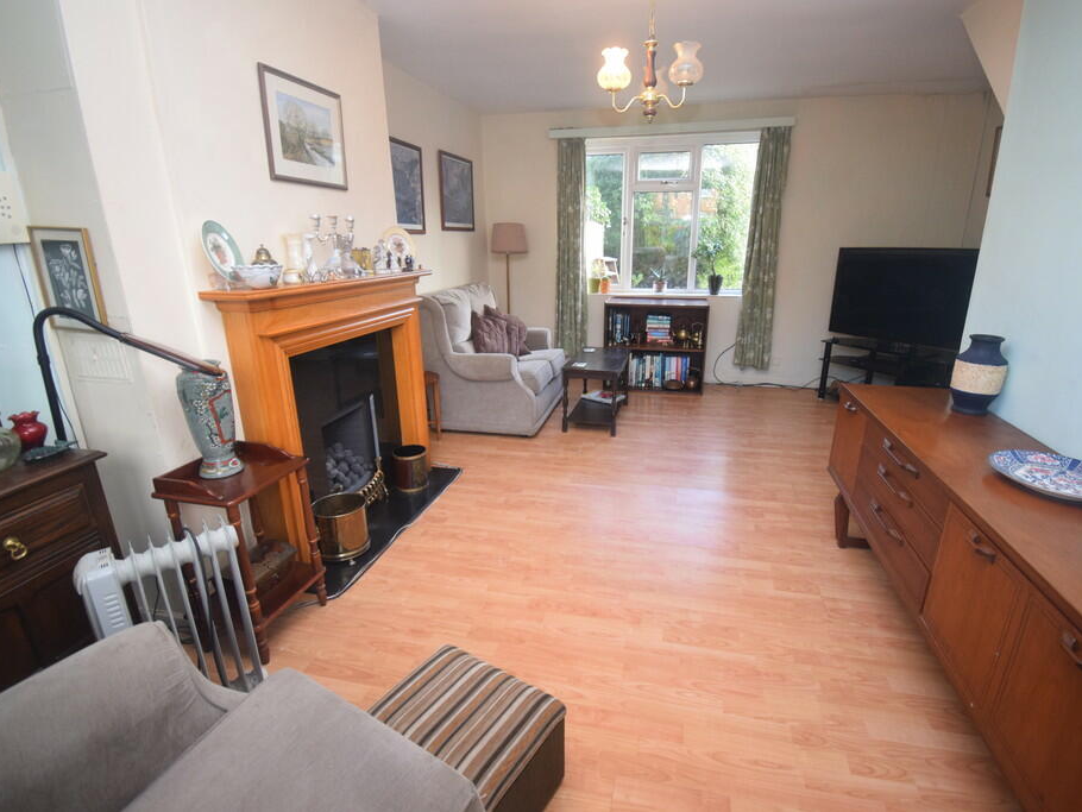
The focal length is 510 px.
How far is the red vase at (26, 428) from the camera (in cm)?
145.9
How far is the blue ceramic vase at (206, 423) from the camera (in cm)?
171.4
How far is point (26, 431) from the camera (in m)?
1.419
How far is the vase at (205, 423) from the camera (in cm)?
171.4
